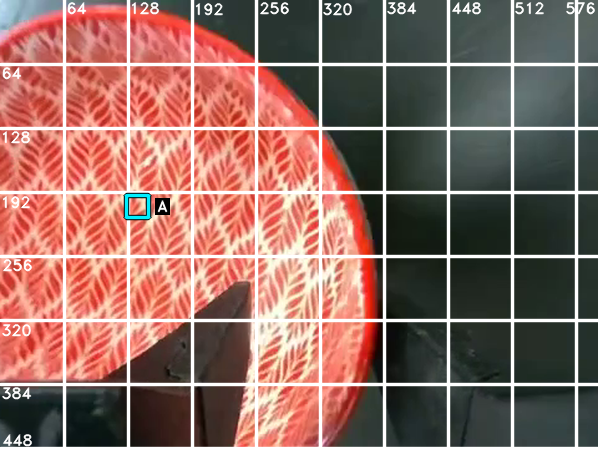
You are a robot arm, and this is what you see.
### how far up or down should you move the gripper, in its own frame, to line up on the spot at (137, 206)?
Nudge it 18 millimetres up.

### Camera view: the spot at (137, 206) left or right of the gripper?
Left for the spot at (137, 206).

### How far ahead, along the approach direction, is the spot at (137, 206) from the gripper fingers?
Approx. 27 millimetres.

